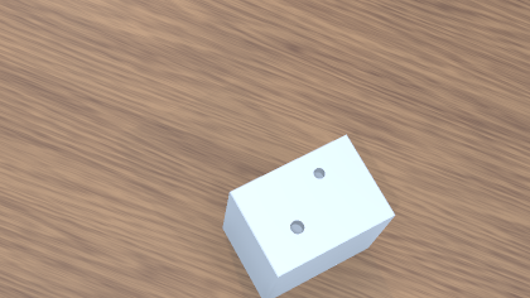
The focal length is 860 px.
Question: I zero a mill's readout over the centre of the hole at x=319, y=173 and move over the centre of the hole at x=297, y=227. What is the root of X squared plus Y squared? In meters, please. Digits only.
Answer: 0.03

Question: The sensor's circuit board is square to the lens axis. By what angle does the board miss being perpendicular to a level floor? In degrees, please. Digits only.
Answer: 68

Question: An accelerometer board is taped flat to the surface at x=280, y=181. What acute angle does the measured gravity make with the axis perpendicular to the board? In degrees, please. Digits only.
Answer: 0

